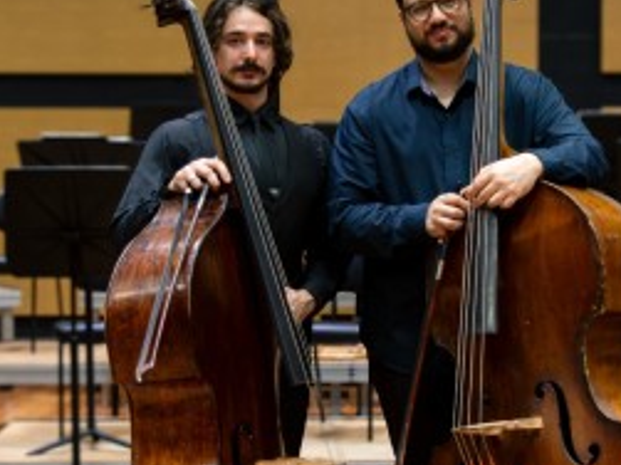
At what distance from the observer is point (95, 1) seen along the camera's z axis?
30.5ft

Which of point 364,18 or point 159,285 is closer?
point 159,285

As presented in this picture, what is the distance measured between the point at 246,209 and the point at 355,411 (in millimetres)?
3651

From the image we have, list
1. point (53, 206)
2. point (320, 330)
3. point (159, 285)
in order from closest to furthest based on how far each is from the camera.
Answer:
point (159, 285), point (53, 206), point (320, 330)

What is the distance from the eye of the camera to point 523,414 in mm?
3061

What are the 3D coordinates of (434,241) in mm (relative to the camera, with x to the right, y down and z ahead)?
(247, 17, 3340)

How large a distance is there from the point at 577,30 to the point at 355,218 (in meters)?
6.04

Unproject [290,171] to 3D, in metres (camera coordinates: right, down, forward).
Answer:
(-0.04, -0.13, 3.51)

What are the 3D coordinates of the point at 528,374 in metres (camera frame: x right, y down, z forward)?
(0.40, 0.26, 3.06)

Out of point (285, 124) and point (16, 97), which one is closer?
point (285, 124)

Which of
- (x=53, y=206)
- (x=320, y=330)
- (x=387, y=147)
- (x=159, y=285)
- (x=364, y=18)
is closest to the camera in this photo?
(x=159, y=285)

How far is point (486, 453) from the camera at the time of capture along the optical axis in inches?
123

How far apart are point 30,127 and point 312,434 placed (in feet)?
12.9

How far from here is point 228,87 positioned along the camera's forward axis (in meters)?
3.39

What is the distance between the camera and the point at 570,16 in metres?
9.16

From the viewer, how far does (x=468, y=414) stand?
309 cm

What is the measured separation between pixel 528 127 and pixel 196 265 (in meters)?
0.86

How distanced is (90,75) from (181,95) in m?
0.51

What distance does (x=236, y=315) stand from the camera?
3045 millimetres

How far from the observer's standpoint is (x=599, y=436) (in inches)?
117

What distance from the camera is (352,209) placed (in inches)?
134

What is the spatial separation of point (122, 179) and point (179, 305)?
2.31 meters

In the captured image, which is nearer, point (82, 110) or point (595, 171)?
point (595, 171)
